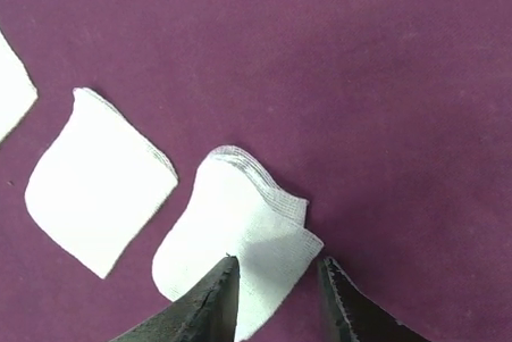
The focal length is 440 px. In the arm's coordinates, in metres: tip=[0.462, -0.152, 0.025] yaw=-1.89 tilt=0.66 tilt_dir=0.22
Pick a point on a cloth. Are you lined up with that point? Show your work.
Cloth: pixel (100, 181)
Going straight down, the gripper lands at: (284, 258)
Gap right in the picture ≈ -0.076 m
Gap up in the picture ≈ 0.019 m
Picture right, in the arm's axes = (cos(yaw), sin(yaw)) = (cos(-1.89), sin(-1.89)) = (-0.314, -0.949)
Picture up, in the arm's axes = (-sin(yaw), cos(yaw)) = (0.949, -0.314)
Move = gap right × picture right + gap up × picture up = -0.076 × (-0.314, -0.949) + 0.019 × (0.949, -0.314) = (0.042, 0.066) m
Goal = tip + move = (0.462, -0.152) + (0.042, 0.066) = (0.504, -0.086) m
Distance to move = √(0.042² + 0.066²) = 0.078 m
Lined up (within 0.02 m)? 0.078 ≥ 0.02, so no
